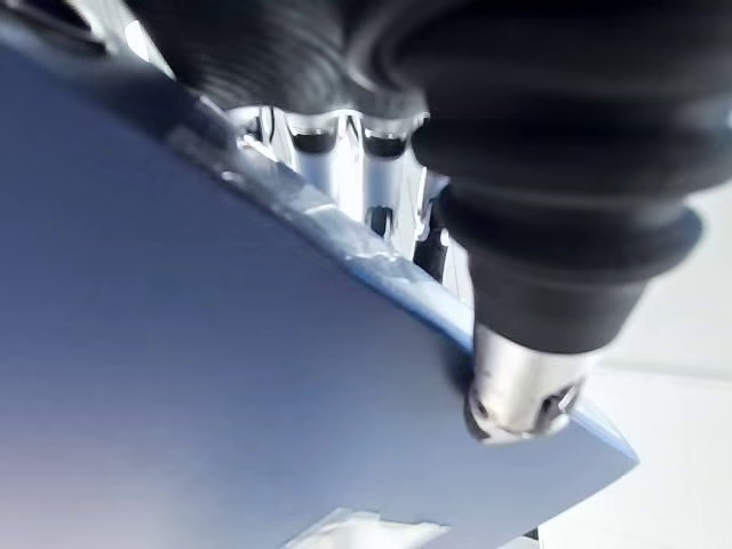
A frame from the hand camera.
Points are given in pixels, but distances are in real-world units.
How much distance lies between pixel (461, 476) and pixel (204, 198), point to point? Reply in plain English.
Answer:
Approximately 12.7 centimetres.
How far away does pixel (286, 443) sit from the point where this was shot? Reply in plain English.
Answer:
Depth: 9.8 centimetres.
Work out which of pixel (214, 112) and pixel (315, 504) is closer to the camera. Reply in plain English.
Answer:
pixel (214, 112)
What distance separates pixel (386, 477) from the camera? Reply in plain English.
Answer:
It's roughly 11.7 centimetres from the lens.
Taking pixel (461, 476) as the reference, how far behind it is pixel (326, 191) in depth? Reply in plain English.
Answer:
Approximately 2.5 centimetres.
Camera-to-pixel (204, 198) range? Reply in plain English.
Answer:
It's about 6.2 centimetres away.
